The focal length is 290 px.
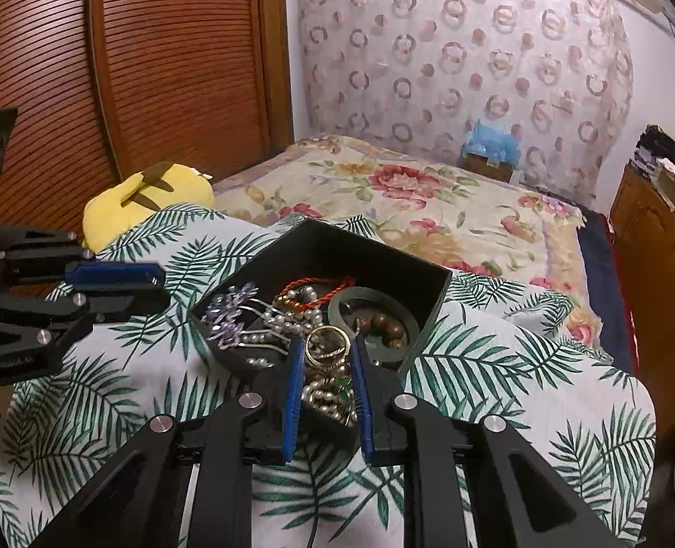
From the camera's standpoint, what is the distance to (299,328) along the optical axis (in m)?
0.199

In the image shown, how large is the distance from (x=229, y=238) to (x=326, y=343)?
193 mm

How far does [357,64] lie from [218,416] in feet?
7.141

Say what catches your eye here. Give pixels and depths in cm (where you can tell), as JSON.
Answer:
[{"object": "louvred wooden wardrobe", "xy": [138, 72], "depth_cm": 57.6}, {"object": "gold ring", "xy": [311, 352]}, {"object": "black open box", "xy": [376, 261], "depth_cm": 22.0}, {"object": "green jade bangle", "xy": [339, 305]}, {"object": "red cord", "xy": [319, 285]}, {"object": "purple hairpin", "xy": [229, 313], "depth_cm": 16.8}]

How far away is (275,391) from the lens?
0.087 m

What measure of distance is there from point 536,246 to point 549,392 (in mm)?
781

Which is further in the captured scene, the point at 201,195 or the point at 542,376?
the point at 201,195

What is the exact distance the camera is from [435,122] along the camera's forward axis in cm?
169.3

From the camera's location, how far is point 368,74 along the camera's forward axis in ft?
5.483

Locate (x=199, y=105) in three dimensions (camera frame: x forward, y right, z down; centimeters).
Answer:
(85.3, -50.0, -61.7)

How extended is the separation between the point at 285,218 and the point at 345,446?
2.494 ft

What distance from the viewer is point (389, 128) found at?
1.869 meters

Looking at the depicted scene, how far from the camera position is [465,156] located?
5.218ft

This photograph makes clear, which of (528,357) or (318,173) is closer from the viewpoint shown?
(528,357)

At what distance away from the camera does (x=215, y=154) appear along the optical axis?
1.023 m

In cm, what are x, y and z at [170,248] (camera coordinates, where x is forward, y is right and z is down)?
(31.2, -20.2, -3.0)

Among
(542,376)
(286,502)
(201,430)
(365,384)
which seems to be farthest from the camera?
(542,376)

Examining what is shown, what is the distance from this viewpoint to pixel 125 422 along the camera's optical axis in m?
0.157
